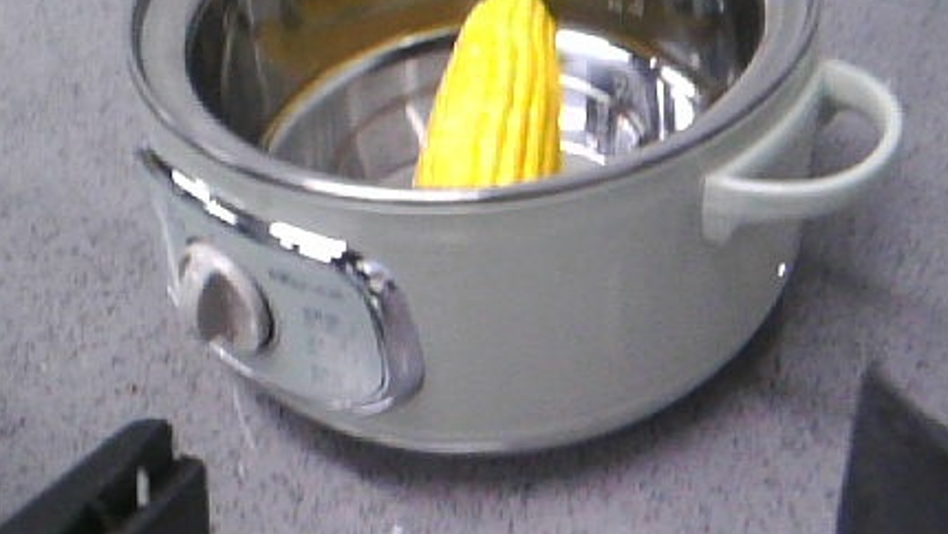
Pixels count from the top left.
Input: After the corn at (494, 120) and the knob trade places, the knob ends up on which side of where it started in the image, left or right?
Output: right
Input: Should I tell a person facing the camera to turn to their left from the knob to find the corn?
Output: yes
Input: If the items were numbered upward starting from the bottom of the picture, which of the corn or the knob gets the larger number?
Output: the corn
